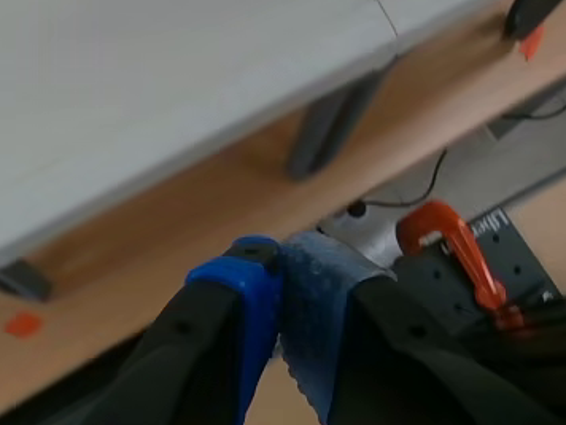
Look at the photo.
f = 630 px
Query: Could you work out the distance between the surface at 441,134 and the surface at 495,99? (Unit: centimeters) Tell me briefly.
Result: The distance separating the surface at 441,134 and the surface at 495,99 is roughly 6.5 centimeters.
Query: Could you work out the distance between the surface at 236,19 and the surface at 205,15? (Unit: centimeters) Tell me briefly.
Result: The distance separating the surface at 236,19 and the surface at 205,15 is roughly 1.5 centimeters.
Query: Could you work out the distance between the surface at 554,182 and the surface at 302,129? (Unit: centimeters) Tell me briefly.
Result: The distance separating the surface at 554,182 and the surface at 302,129 is roughly 25.4 centimeters.
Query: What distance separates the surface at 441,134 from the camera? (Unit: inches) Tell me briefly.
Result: The z-distance from the camera to the surface at 441,134 is 22.5 inches.
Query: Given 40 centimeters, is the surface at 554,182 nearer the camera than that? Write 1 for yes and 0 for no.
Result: 0
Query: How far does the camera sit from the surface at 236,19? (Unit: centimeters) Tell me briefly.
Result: Looking through the camera, the surface at 236,19 is about 31.1 centimeters away.
